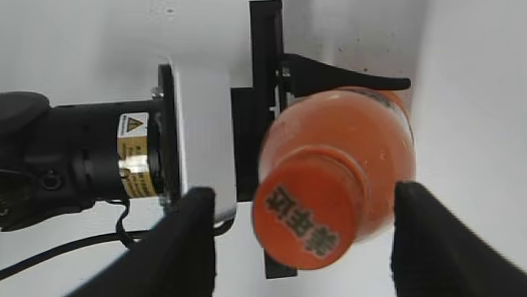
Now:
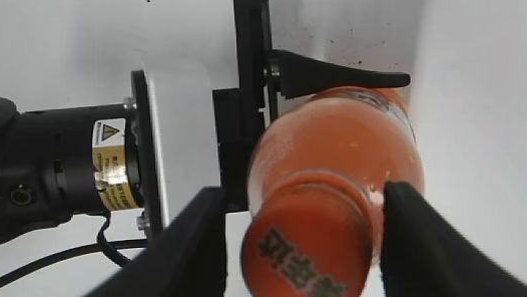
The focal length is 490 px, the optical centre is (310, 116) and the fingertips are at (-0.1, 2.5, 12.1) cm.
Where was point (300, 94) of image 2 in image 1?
[307, 93]
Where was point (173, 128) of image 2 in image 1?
[195, 114]
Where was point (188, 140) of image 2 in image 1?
[208, 126]
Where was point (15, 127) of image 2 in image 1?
[47, 119]
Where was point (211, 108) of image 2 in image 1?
[229, 104]
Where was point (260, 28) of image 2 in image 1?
[274, 34]
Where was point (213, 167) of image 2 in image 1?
[229, 156]
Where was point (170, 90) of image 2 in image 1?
[194, 83]
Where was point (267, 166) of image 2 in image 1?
[276, 145]
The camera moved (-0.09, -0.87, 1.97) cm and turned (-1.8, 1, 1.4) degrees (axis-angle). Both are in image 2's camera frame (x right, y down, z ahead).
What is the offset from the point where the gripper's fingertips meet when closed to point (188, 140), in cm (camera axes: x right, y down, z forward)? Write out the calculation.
In image 1: (208, 126)
Lens distortion: small
Without the rotation = (208, 126) rotated by (1.8, -1, -1.4) degrees = (199, 113)
Shift in y = 113 − 140 = -27 px
Pixels from centre = 113 − 116 = -3 px
Depth = (focal length × move down − pixels from centre × move ahead) ÷ shift = (490 × (-0.87) − (-3) × 1.97) ÷ (-27) = (-426.3 − (-5.91)) ÷ (-27) = -420.39 ÷ (-27) = 15.6 cm
Right of the camera = (x − centre x) × depth ÷ focal length = (188 − 310) × 15.6 ÷ 490 = -3.9 cm
Down from the camera = (y − centre y) × depth ÷ focal length = (140 − 116) × 15.6 ÷ 490 = 0.8 cm
Offset = (right, down, depth) − fingertips = (-3.9, 0.8, 15.6) − (-0.1, 2.5, 12.1) = (-3.8, -1.7, 3.5) cm
Would the fingertips close on that exact spot? no
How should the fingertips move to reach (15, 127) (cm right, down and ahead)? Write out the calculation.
In image 1: (47, 119)
Lens distortion: small
Without the rotation = (47, 119) rotated by (1.8, -1, -1.4) degrees = (36, 110)
Shift in x = 36 − 15 = 21 px
Pixels from centre = 36 − 310 = -274 px
Depth = (focal length × move right − pixels from centre × move ahead) ÷ shift = (490 × (-0.09) − (-274) × 1.97) ÷ 21 = (-44.1 − (-539.78)) ÷ 21 = 495.68 ÷ 21 = 23.6 cm
Right of the camera ≈ -14.0 cm
Down from the camera ≈ 0.5 cm
Offset = (right, down, depth) − fingertips = (-14.0, 0.5, 23.6) − (-0.1, 2.5, 12.1) = (-13.9, -2.0, 11.5) cm
Would the fingertips close on that exact spot? no
